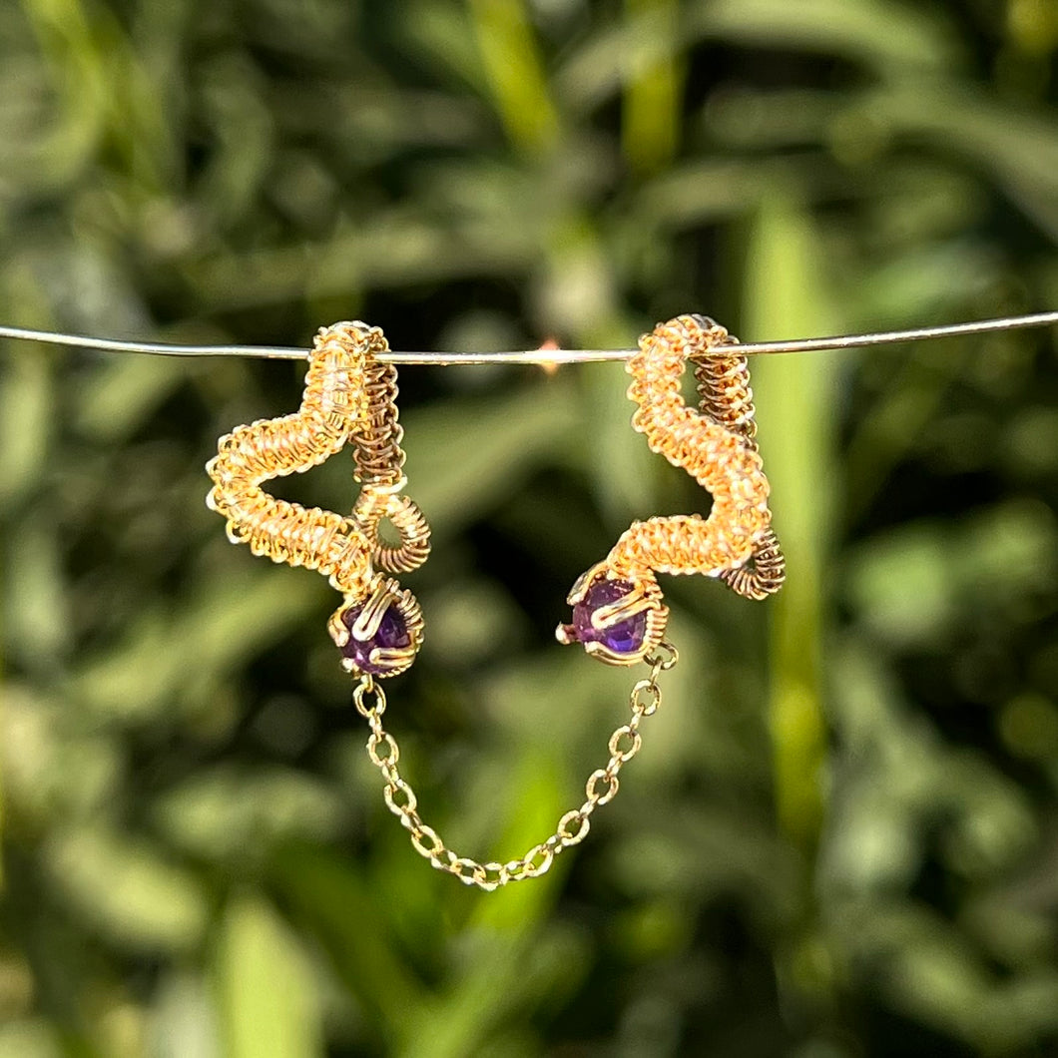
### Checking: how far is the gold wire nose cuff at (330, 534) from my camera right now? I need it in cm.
That's 13cm.

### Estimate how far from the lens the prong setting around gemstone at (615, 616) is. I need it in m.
The prong setting around gemstone at (615, 616) sits about 0.13m away.

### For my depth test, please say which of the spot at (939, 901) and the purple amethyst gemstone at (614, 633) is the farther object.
The spot at (939, 901) is the more distant one.

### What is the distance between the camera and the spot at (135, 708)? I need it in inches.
7in or so.

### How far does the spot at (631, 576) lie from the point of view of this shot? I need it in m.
Maybe 0.13m.

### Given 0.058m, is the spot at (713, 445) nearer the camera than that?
no

